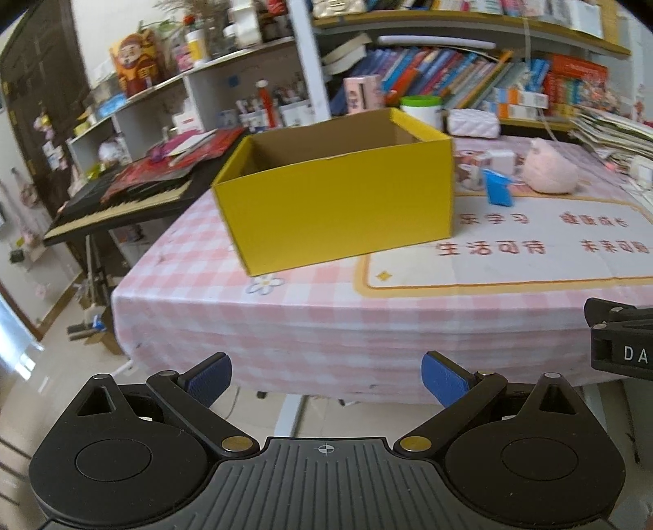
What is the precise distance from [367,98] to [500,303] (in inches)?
21.51

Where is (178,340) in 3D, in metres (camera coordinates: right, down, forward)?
(-0.220, 0.086, 0.405)

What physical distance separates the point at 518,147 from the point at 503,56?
1.026 ft

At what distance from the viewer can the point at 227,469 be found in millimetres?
51

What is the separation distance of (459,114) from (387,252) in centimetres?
50.3

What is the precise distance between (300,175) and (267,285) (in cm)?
12.6

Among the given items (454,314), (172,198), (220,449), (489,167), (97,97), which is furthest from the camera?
(97,97)

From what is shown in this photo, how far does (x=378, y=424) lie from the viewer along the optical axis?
0.916 metres

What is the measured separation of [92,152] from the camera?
103.4 cm

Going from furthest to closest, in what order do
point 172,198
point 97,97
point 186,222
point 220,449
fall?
point 97,97, point 172,198, point 186,222, point 220,449

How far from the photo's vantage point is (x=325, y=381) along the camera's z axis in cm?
38.0

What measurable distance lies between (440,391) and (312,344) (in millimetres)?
230

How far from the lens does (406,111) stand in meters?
0.590

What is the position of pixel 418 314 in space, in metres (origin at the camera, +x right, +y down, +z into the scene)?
(0.082, 0.031, 0.273)

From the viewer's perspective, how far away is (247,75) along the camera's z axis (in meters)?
0.910

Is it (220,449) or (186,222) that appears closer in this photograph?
(220,449)

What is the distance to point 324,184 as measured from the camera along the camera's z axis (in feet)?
0.918

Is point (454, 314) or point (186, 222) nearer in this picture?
point (454, 314)

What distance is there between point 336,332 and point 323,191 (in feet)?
0.465

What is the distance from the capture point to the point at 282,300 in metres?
0.308

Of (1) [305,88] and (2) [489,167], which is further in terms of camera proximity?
(1) [305,88]

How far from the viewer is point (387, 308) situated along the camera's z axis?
27.7 cm

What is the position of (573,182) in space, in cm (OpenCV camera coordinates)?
(38.9, -15.7, 35.0)
